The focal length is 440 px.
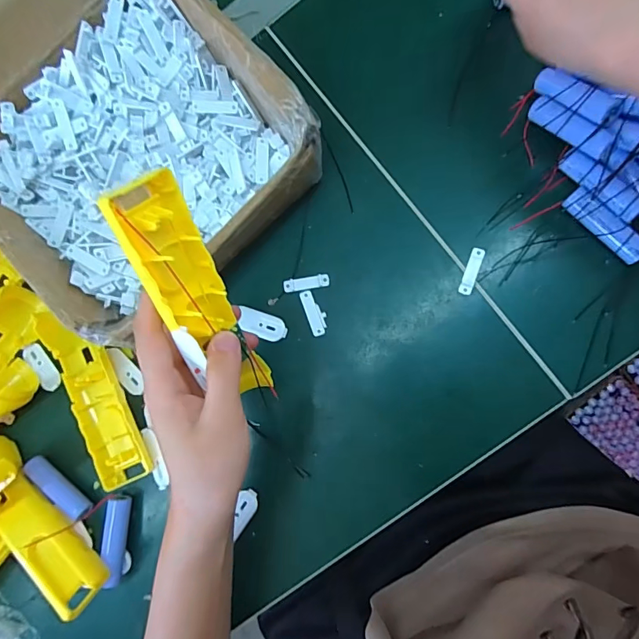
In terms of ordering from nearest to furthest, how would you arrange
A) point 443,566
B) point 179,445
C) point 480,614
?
1. point 179,445
2. point 480,614
3. point 443,566

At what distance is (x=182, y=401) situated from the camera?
0.252 metres

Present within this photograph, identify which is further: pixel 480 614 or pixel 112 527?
pixel 112 527

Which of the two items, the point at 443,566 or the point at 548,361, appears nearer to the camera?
the point at 548,361

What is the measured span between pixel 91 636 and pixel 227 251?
0.336 meters

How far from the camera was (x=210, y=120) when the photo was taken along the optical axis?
1.147ft

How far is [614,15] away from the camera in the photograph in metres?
0.226

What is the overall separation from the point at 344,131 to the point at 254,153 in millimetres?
83

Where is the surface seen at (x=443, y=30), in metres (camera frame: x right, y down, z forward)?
(0.102, -0.237, 0.361)

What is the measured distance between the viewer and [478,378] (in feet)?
1.099

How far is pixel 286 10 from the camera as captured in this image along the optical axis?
0.388m

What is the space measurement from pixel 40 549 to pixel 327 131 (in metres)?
0.408

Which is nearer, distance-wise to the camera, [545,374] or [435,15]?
[545,374]

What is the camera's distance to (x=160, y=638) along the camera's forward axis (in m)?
0.269

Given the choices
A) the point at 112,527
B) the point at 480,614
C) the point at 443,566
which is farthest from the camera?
the point at 443,566

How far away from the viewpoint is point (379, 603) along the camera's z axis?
15.48 inches

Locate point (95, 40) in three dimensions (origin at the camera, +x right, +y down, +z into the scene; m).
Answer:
(-0.170, -0.213, 0.335)

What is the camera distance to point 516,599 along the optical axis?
31.4 centimetres

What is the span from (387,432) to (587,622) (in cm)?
16.1

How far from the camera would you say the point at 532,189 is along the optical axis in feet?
1.104

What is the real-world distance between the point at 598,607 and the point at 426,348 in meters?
0.190

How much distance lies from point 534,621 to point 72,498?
14.12 inches

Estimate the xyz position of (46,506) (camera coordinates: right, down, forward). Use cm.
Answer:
(-22.4, 15.3, 36.0)
